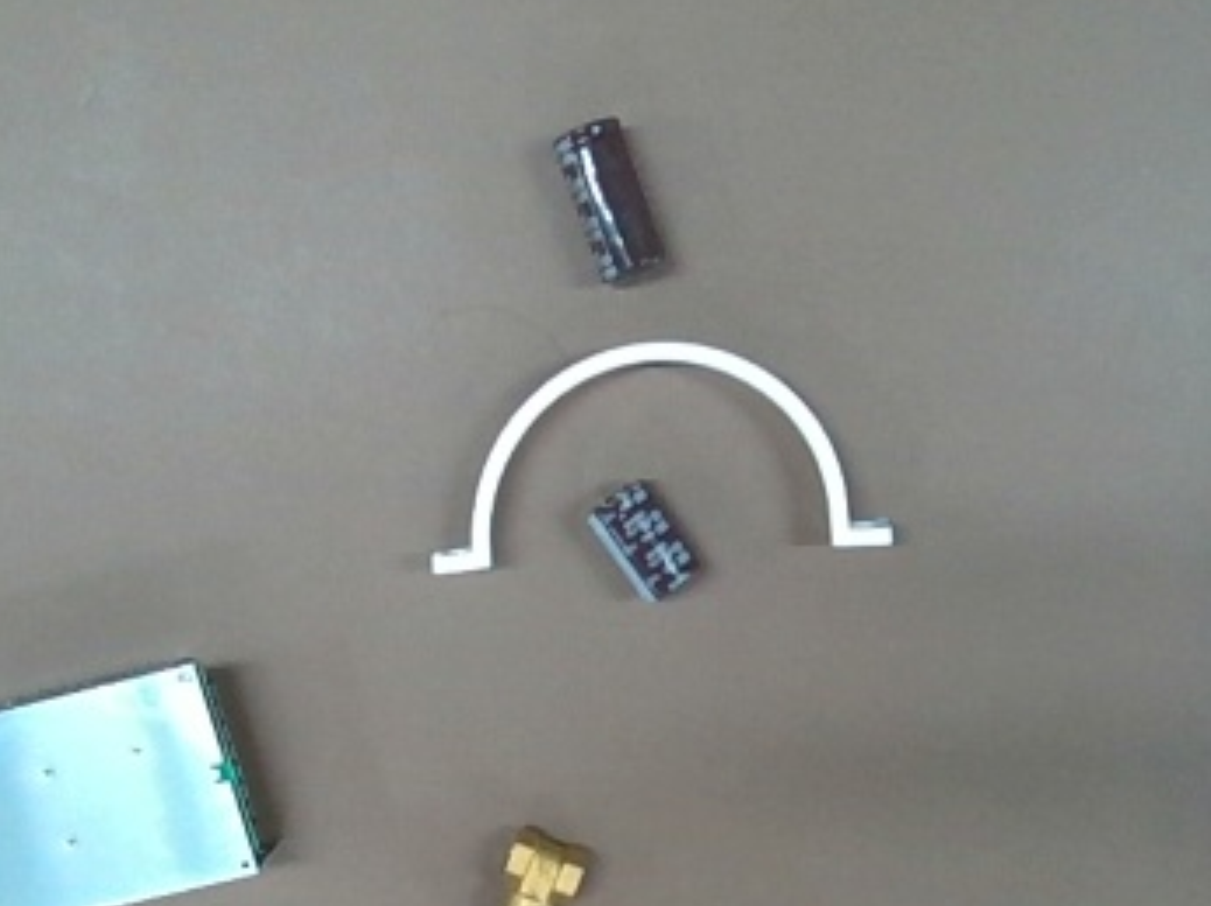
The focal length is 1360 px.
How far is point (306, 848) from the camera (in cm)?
63.8
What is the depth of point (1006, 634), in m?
0.61
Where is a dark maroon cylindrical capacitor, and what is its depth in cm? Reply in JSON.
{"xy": [596, 155], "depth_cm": 55.1}
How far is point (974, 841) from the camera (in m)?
0.63
